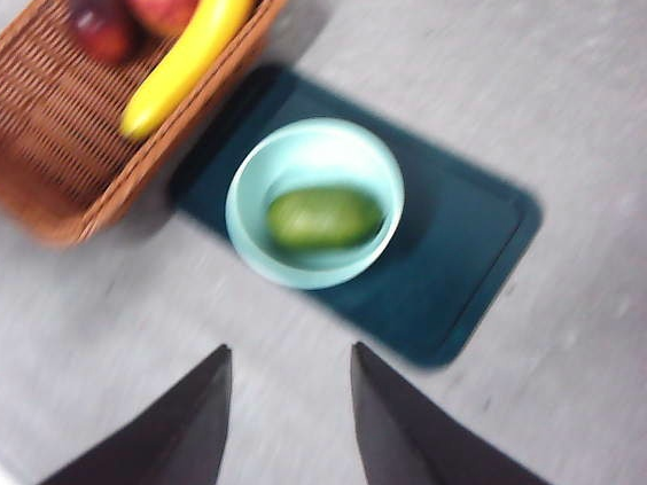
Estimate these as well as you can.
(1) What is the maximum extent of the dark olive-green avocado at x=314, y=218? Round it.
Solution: Approx. 8 centimeters.
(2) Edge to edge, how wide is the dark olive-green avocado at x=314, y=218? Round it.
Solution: Approx. 4 centimeters.
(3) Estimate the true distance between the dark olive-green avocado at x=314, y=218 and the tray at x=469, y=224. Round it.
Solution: Approx. 12 centimeters.
